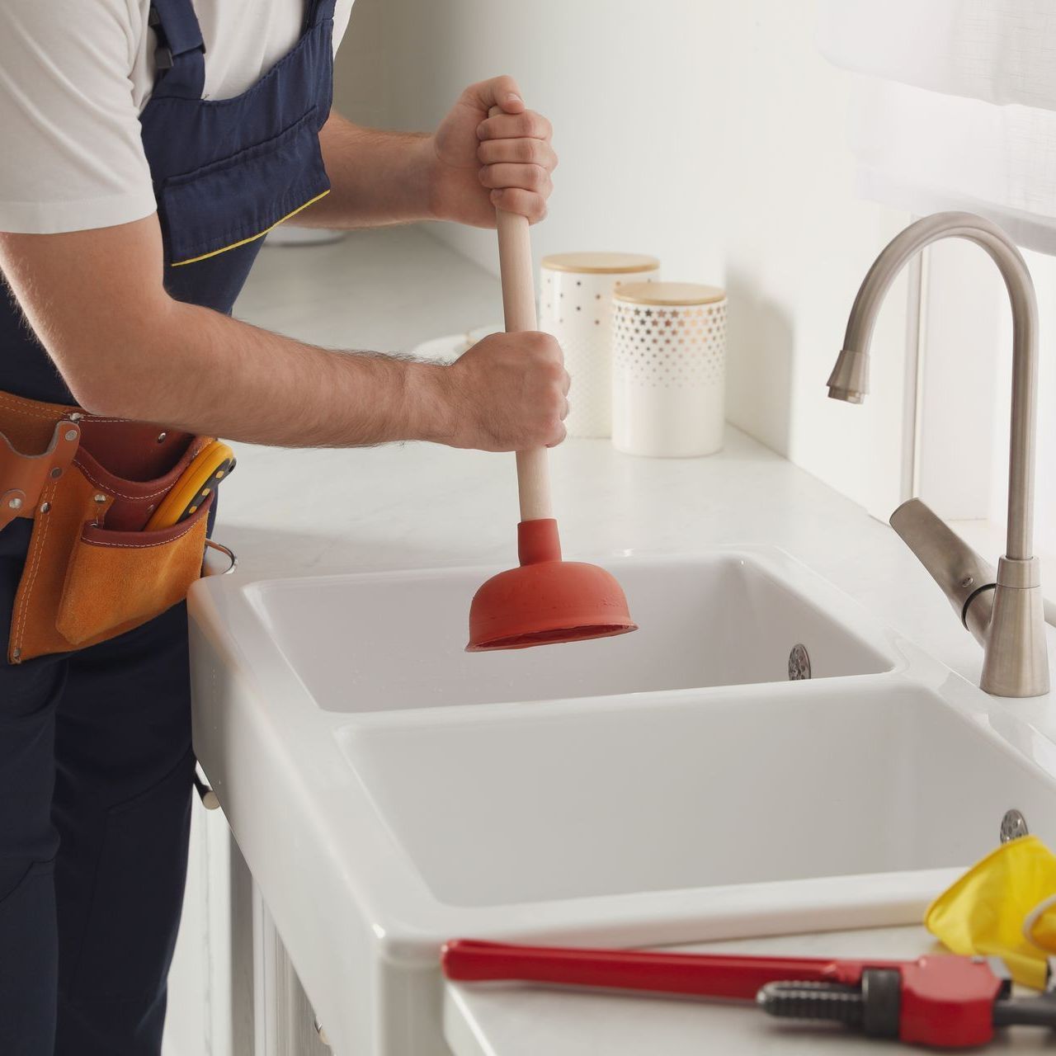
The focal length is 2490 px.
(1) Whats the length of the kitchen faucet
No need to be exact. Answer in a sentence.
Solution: End to end, the kitchen faucet spans about 0.3 m.
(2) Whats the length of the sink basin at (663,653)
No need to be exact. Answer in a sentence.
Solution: End to end, the sink basin at (663,653) spans about 0.5 m.
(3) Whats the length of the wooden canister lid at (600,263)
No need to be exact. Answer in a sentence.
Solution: End to end, the wooden canister lid at (600,263) spans about 0.1 m.
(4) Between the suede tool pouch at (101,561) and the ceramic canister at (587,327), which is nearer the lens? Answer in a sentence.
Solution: Out of the ceramic canister at (587,327) and the suede tool pouch at (101,561), closest to the camera is the suede tool pouch.
